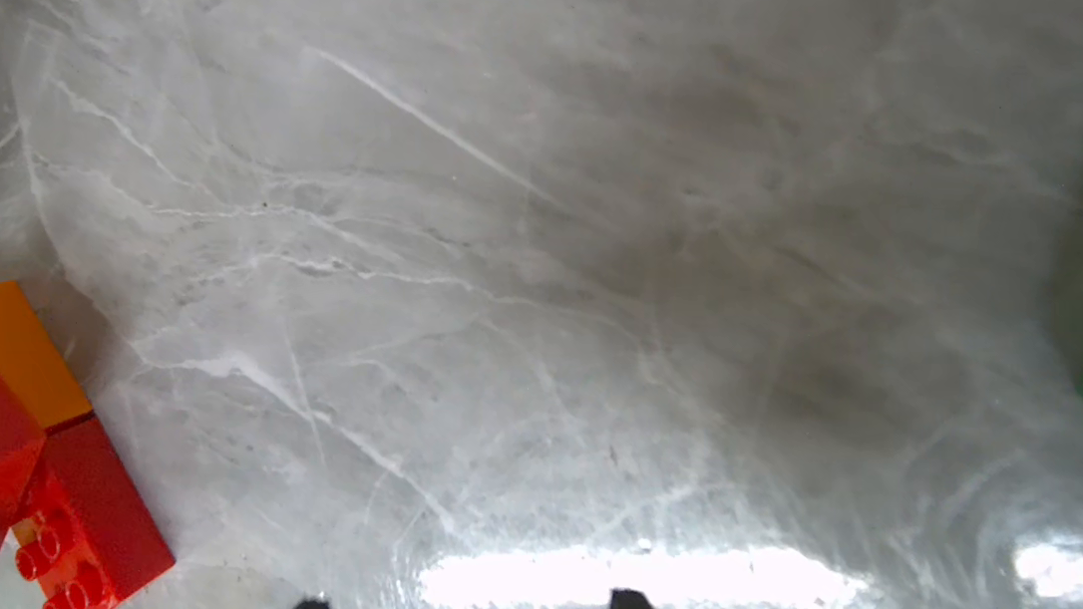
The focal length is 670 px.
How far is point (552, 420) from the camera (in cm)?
13.6
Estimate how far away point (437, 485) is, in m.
0.151
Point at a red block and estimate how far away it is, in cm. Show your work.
Location: (97, 552)
Opposite edges: (16, 562), (138, 495)
Size in pixels = sqrt((138 - 16)^2 + (562 - 495)^2) = 139 px
Physical size ≈ 3.8 cm
Depth = focal length * physical size / size in pixels = 670 * 3.8 / 139 = 18.3 cm
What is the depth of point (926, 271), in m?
0.103
